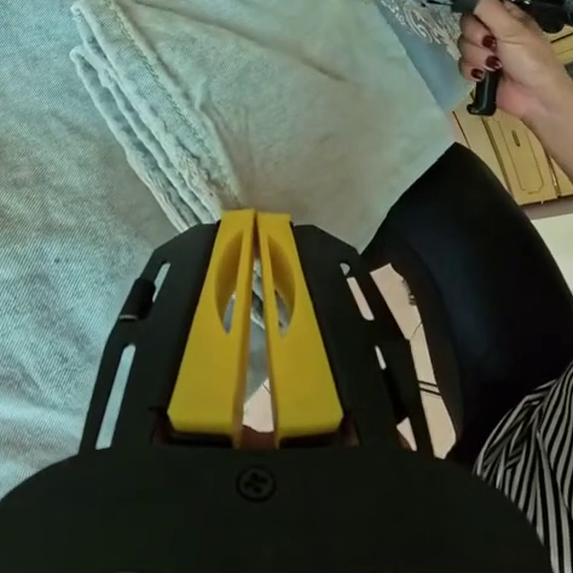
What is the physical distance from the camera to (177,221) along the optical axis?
216mm

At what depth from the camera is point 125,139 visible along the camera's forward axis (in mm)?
198

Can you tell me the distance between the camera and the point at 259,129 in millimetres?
253

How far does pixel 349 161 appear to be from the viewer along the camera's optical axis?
309 millimetres

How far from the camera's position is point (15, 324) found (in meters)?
0.16

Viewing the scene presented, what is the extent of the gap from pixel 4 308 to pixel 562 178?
2.80 meters

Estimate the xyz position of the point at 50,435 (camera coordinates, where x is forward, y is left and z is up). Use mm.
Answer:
(168, 139, -98)

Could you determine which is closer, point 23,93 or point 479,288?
point 23,93

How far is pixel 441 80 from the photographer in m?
0.50

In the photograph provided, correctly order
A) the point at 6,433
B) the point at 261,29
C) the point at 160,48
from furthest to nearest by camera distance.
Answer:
the point at 261,29 > the point at 160,48 > the point at 6,433

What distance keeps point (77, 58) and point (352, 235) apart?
27.2 centimetres

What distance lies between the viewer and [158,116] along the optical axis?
206 millimetres

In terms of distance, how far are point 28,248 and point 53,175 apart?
4.9 centimetres

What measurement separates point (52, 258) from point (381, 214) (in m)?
0.29

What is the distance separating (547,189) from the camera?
2013mm

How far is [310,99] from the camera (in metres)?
0.28

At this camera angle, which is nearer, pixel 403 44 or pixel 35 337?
pixel 35 337

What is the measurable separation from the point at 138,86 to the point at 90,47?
47 millimetres

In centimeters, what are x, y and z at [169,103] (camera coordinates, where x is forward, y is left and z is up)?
(20.9, 8.4, 12.9)

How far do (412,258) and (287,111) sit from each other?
0.28 meters

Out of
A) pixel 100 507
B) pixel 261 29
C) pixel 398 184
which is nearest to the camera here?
pixel 100 507

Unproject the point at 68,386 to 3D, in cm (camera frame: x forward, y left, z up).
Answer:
(17.5, 12.7, -6.5)

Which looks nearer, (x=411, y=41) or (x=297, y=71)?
(x=297, y=71)
